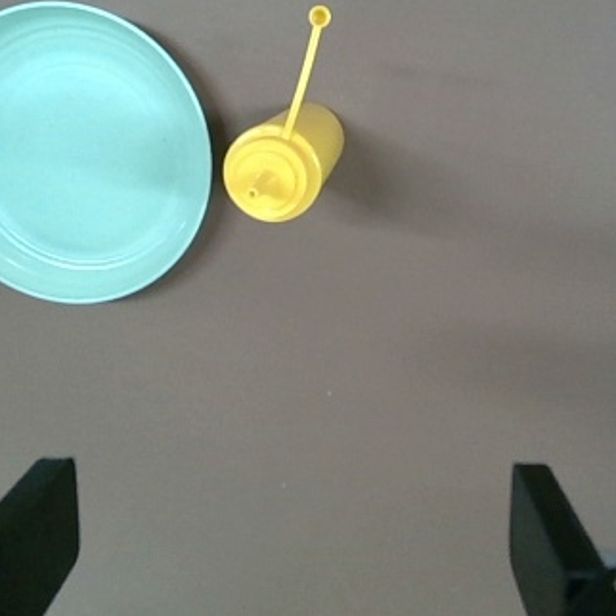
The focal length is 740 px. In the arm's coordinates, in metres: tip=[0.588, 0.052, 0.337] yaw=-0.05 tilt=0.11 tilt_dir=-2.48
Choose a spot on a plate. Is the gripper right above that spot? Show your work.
Plate: at (66, 154)
Going straight down, the gripper lands at: (369, 204)
Offset right in the image ~ -0.206 m
Offset up in the image ~ 0.036 m
Image right, in the arm's axes = (cos(yaw), sin(yaw)) = (cos(-0.05), sin(-0.05)) = (0.999, -0.050)
Image up, in the arm's axes = (-sin(yaw), cos(yaw)) = (0.050, 0.999)
Move = offset right * image right + offset up * image up = -0.206 * (0.999, -0.050) + 0.036 * (0.050, 0.999) = (-0.204, 0.046) m
New position = tip + move = (0.588, 0.052) + (-0.204, 0.046) = (0.384, 0.098) m
Distance to move = sqrt((-0.204)**2 + 0.046**2) = 0.209 m
Lined up (within 0.02 m)? 0.209 >= 0.02, so no
